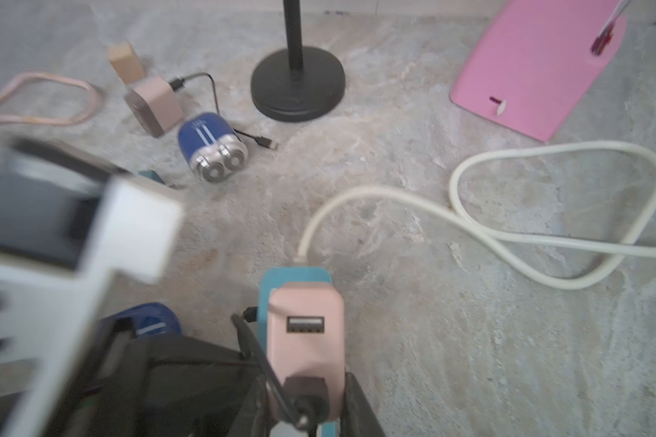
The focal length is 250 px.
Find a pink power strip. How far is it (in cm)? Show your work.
Pixel: (532, 68)
Edges: (492, 20), (588, 87)
Size in the image = √((588 - 492)² + (87 - 20)²) = 117 px
Actual size ≈ 9.7 cm
Depth = focal length · actual size / size in the image = 250 · 9.7 / 117 = 20.7 cm
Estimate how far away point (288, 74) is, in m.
0.305
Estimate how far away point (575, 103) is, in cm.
22.7
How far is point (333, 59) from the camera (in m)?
0.319
